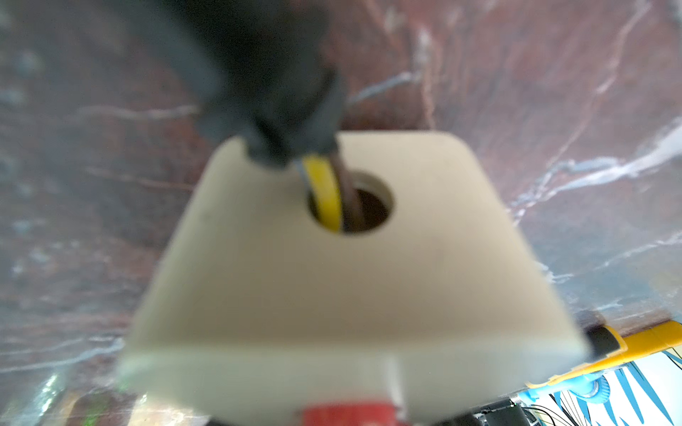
**What depth would a depth sensor at the camera report for point <390, 86>? Report lengths in cm.**
Looks like 3.5 centimeters.

**How far back from the lens is point <547, 211>? Report lengths in cm.**
I'd estimate 6.3 centimeters.

**At what distance from the camera does point <56, 200> appear? Report lengths in cm.**
Roughly 3.8 centimeters from the viewpoint.

**how far away is point <461, 81> from the camera in this shot
Report lengths in cm.**
About 3.6 centimeters.

**Quick one: depth of point <134, 145>? Report lengths in cm.**
Estimated at 3.5 centimeters.

